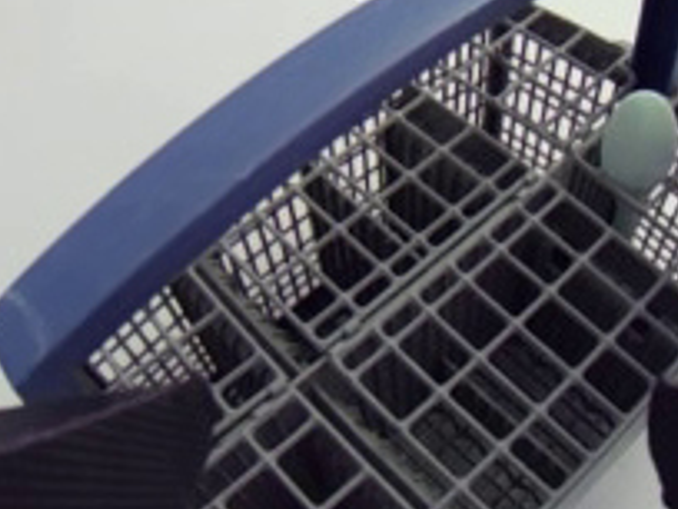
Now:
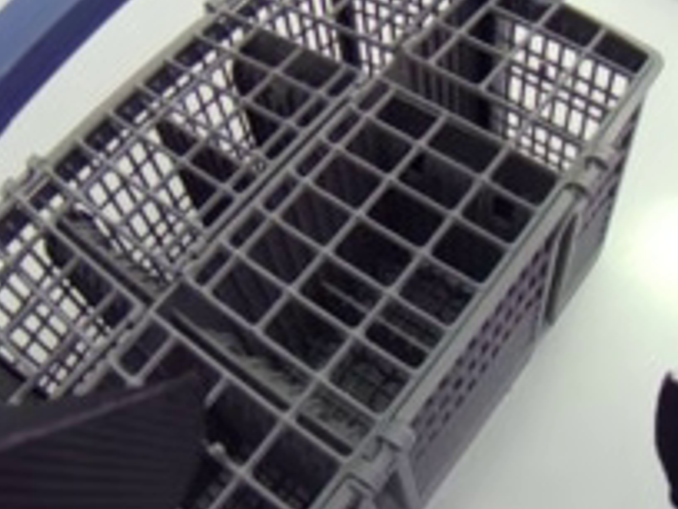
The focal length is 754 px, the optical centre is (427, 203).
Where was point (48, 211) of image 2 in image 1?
[228, 232]
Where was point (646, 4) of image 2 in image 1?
out of view
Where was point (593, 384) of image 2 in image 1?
out of view
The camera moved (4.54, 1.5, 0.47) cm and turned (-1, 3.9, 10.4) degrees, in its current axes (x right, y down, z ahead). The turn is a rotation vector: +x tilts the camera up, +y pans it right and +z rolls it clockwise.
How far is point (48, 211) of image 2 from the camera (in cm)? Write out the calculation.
Same point in image 1: (228, 232)
Lens distortion: too large to triangulate
Estimated depth ~ 21.6 cm
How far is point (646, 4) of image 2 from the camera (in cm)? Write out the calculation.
Same point in image 1: out of view, so can't triangulate
Estimated depth ~ 43.0 cm
